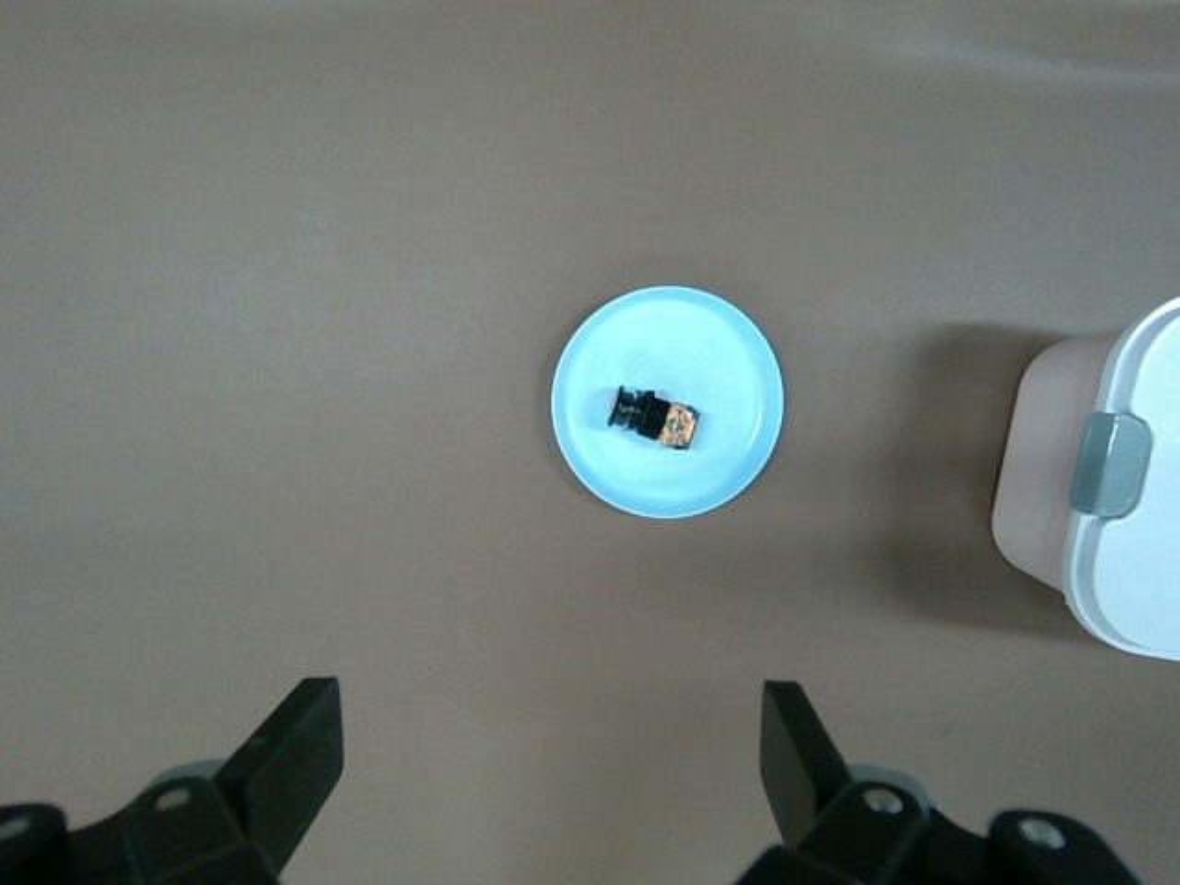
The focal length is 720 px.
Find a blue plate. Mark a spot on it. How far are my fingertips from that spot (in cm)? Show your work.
Where the fingertips would meet: at (551, 720), depth ≈ 16.4 cm
Blue plate: at (677, 342), depth ≈ 57.9 cm
Ahead = object depth - fingertip depth = 57.9 - 16.4 = 41.5 cm
Right of the fingertips ≈ 7.6 cm
Down from the fingertips ≈ -15.0 cm
Total distance = √(ahead² + right² + down²) = √(41.5² + 7.6² + (-15.0)²) = 44.8 cm
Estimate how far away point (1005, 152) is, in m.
0.575
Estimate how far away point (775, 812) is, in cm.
13.9
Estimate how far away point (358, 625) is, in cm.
60.3
